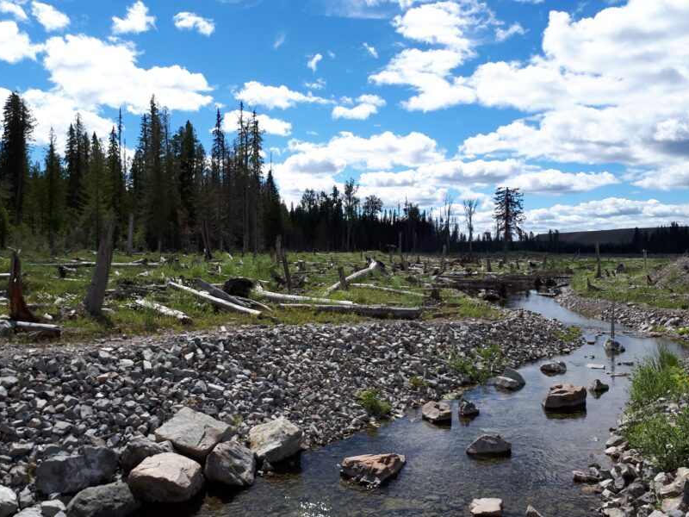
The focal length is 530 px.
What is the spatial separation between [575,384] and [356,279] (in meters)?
15.7

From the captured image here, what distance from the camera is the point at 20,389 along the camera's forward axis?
8104 mm

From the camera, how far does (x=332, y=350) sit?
517 inches

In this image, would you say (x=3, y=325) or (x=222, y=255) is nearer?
(x=3, y=325)

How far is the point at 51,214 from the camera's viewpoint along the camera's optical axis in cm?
5265

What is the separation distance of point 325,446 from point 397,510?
2.41 m

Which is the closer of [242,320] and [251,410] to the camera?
[251,410]

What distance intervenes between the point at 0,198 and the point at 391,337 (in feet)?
156

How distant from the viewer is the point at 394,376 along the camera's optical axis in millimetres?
12843

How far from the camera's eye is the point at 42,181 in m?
53.8

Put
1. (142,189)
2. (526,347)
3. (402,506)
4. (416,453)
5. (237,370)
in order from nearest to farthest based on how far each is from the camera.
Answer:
(402,506), (416,453), (237,370), (526,347), (142,189)

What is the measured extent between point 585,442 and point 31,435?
9138 mm

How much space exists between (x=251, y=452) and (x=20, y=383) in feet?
12.5

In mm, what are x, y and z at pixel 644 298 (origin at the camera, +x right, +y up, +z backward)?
(16054, -2148, -28884)

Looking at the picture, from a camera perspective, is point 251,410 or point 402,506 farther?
point 251,410

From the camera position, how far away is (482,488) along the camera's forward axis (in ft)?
25.6

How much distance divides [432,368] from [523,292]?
28669 mm

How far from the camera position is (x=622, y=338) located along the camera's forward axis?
2126cm

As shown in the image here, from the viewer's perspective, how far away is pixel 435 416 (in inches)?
419

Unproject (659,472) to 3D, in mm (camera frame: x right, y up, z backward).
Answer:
(4365, -2971, -7494)

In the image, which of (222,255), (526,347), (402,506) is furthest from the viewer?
(222,255)

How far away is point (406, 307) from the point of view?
20.1 m

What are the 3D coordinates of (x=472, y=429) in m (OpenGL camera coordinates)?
(2.48, -3.33, -10.38)
